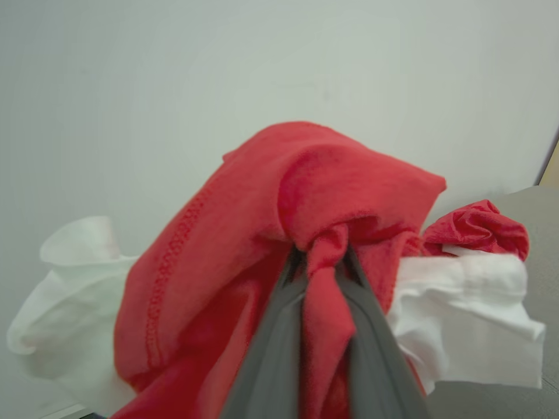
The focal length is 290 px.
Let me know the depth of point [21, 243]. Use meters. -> 0.392 m
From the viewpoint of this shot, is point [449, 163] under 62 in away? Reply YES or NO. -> YES
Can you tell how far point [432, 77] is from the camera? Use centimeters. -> 64.3 cm
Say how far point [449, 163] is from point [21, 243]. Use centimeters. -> 97.0 cm
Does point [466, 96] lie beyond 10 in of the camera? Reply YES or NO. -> YES
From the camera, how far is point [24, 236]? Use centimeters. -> 39.2 cm
